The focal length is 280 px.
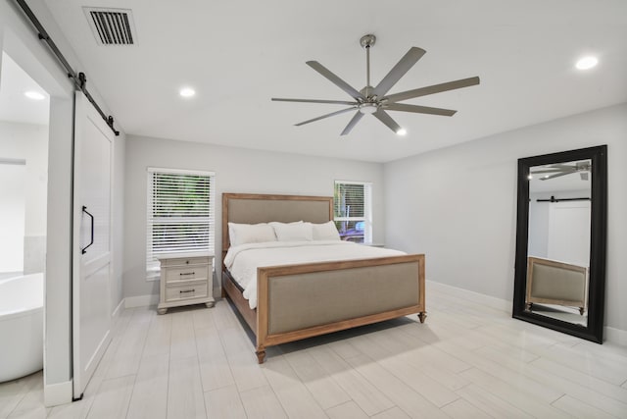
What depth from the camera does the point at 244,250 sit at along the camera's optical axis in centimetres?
349

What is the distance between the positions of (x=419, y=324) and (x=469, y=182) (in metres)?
2.31

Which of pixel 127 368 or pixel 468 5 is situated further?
pixel 127 368

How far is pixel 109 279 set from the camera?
266 centimetres

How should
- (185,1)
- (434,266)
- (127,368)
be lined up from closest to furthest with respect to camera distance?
(185,1)
(127,368)
(434,266)

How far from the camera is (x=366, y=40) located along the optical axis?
1852 millimetres

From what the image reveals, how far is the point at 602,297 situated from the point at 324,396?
9.83ft

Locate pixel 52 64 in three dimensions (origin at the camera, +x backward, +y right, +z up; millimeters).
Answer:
(-1587, -1497, 831)

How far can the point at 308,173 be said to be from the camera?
5.12 metres

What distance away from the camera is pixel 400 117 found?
10.8 feet

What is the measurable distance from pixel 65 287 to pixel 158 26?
1774 mm

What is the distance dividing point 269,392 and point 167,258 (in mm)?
2259

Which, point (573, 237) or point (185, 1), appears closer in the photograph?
point (185, 1)

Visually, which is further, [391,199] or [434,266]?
[391,199]

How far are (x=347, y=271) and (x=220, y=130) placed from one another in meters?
2.46

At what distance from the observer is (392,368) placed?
2271 mm

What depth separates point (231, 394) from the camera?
76.5 inches

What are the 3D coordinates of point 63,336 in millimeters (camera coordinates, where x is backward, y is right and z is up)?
(-1844, -1667, -842)

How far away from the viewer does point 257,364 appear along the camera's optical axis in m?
2.34

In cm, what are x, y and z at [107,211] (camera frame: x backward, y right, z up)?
(-263, -196, -2)

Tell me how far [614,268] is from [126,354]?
4.75m

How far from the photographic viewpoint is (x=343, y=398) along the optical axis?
1896 mm

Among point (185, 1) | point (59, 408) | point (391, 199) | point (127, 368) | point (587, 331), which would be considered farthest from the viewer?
point (391, 199)
